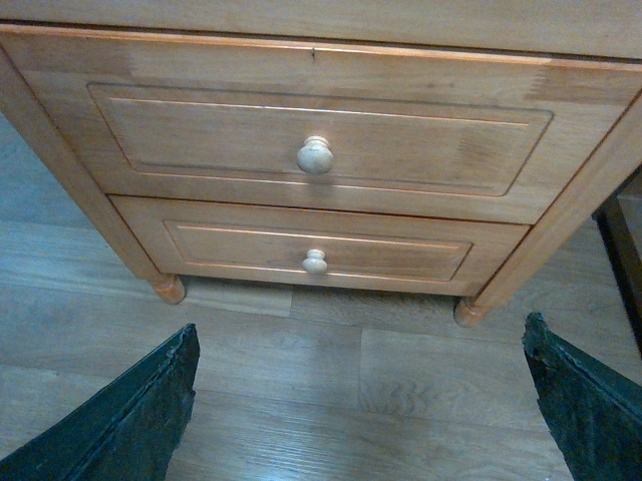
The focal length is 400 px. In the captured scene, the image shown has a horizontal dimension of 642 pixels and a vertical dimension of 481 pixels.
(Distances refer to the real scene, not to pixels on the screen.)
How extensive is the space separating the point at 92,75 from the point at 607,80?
1.028 ft

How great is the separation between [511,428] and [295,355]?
29.4cm

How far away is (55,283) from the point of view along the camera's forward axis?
1.951ft

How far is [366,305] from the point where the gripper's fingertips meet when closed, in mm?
496

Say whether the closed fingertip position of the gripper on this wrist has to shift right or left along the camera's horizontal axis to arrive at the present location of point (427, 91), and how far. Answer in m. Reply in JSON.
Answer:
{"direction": "right", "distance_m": 0.057}

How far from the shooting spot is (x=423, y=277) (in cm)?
45.3

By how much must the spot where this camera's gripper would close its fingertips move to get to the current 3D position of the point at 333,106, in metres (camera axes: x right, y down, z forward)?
(0.000, -0.112, 0.158)

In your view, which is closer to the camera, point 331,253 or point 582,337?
point 331,253

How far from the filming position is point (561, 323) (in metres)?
0.59

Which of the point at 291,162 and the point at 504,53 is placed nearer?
the point at 504,53

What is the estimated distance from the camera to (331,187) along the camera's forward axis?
1.069 ft

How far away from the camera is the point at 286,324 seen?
1.870 feet

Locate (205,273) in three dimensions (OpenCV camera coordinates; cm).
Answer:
(-14.1, 3.4, 48.2)

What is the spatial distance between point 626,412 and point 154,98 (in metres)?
0.28

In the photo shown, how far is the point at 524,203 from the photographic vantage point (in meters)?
0.33

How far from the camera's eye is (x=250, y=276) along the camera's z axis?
18.89 inches

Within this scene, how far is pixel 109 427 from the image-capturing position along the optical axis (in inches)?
2.66

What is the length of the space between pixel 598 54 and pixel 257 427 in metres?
0.50

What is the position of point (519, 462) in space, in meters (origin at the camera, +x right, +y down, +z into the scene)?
(0.244, 0.269, 0.489)

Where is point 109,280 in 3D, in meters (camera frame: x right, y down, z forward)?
(-0.319, 0.052, 0.598)

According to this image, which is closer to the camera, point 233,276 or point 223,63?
point 223,63

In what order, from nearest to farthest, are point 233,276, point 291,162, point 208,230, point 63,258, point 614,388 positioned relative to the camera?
point 614,388
point 291,162
point 208,230
point 233,276
point 63,258

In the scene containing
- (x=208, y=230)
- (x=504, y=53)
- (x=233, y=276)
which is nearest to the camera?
(x=504, y=53)

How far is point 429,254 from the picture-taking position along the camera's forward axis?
407 millimetres

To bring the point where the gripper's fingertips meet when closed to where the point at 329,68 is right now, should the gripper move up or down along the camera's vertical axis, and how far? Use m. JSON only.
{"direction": "up", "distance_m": 0.127}

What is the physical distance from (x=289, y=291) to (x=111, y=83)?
15.42 inches

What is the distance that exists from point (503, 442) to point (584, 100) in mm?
430
